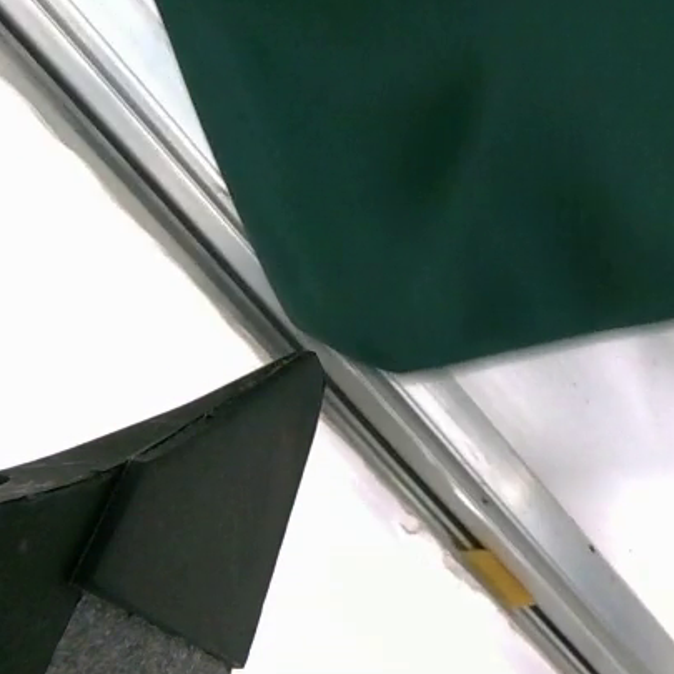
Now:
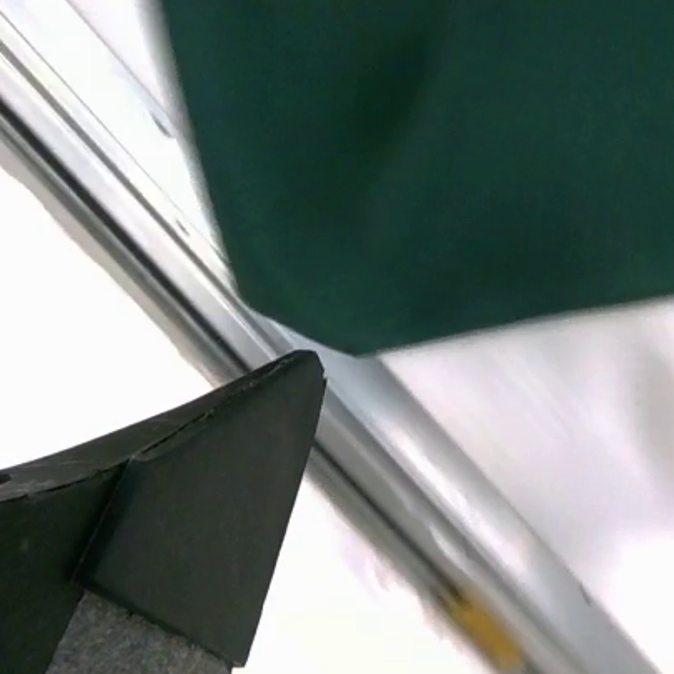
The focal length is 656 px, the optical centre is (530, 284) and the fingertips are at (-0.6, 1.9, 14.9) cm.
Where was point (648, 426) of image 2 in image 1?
[654, 387]
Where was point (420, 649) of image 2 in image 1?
[439, 588]
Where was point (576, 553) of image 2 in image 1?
[576, 496]
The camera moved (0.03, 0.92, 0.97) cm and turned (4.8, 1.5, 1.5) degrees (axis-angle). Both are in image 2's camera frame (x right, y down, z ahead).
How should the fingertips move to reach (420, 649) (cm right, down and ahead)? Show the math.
In image 1: (439, 588)
Lens distortion: small, but the point shifts too little to triangulate reliably
Estimated depth ≈ 22.5 cm
Right of the camera ≈ -3.8 cm
Down from the camera ≈ 12.7 cm
Offset = (right, down, depth) - fingertips = (-3.8, 12.7, 22.5) - (-0.6, 1.9, 14.9) = (-3.2, 10.8, 7.6) cm
Would closing now pinch that exact spot? no
